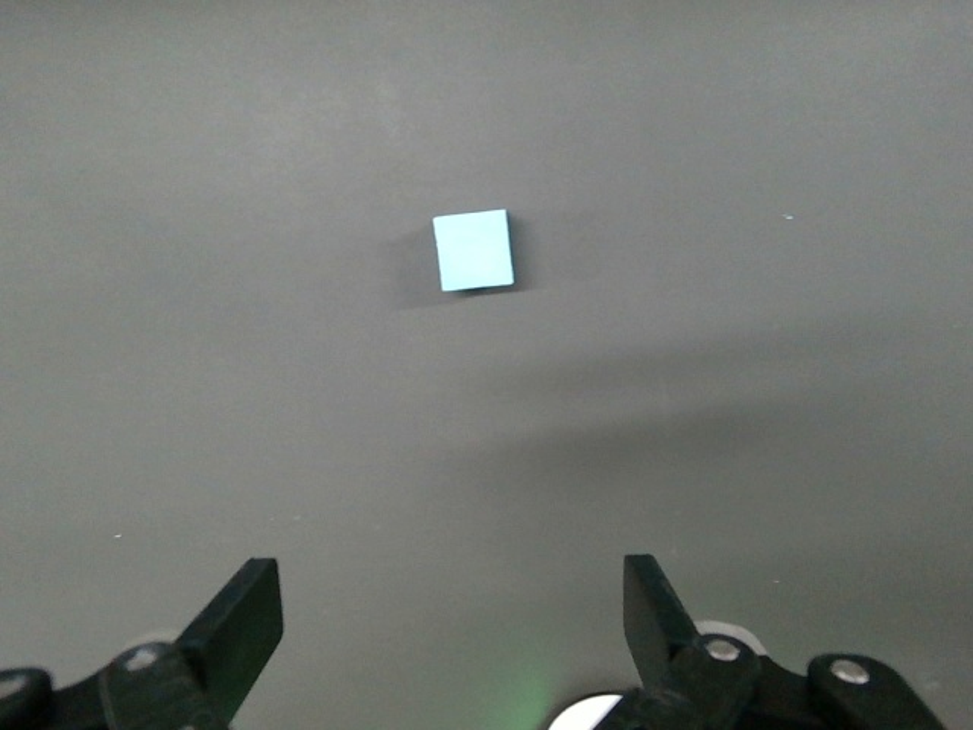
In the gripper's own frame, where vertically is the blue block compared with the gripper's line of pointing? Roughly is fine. 14 centimetres up in the wrist view.
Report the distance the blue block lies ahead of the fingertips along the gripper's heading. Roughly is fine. Around 32 centimetres forward.
